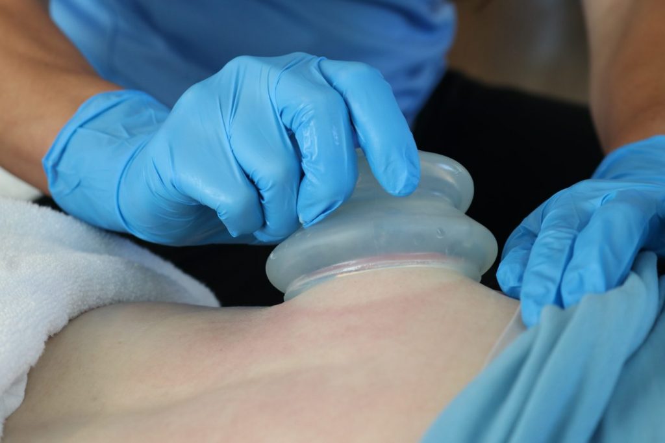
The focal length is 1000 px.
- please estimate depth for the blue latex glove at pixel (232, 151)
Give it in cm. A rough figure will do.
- 40 centimetres
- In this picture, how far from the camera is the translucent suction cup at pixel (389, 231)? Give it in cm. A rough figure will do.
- 37 centimetres
